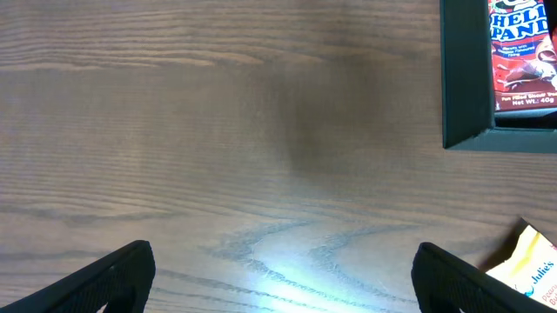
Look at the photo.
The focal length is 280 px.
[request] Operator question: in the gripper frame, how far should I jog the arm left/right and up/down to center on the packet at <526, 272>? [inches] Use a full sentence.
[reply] In the gripper's own frame, pointing the fingers straight at the packet at <526, 272> calls for a shift of 8.6 inches right and 5.1 inches down.
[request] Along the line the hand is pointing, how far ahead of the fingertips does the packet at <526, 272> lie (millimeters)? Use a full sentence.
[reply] Along the tool axis, the packet at <526, 272> sits beyond the tool tip by 107 millimeters.
